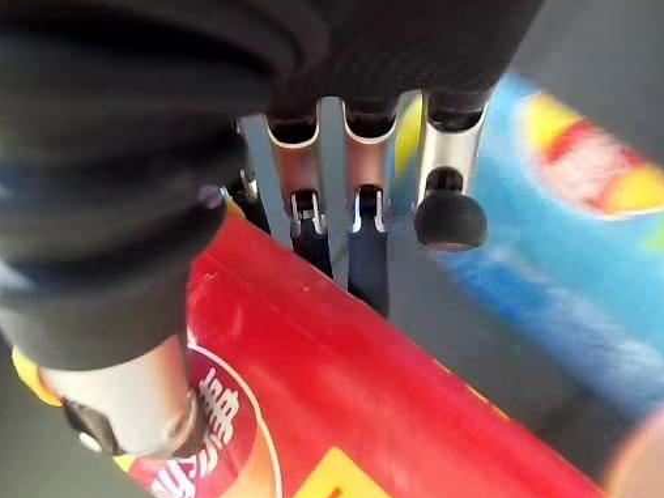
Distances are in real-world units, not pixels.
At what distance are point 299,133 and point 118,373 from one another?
0.098m

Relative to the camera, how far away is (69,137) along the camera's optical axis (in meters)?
0.044

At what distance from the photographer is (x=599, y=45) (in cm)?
28.4

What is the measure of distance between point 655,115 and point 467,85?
284mm

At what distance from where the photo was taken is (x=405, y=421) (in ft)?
0.344

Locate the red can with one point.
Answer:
(392,451)

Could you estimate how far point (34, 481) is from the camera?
1.234 ft

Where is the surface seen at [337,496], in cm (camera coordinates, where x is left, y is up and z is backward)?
(-0.1, -6.1, -10.0)

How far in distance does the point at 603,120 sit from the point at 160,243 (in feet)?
1.058

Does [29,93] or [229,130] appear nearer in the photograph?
[29,93]

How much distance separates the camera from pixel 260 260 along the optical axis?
0.420 feet

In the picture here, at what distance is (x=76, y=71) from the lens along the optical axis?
4.0cm

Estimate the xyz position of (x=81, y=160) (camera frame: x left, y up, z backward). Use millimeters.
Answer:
(28, 10, -47)

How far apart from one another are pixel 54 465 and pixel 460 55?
18.35 inches

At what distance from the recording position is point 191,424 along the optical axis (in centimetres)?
10.1

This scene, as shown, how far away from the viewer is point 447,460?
101 millimetres

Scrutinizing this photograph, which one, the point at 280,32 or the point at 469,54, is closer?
the point at 280,32

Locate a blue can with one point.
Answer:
(614, 255)

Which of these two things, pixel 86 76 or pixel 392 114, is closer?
pixel 86 76
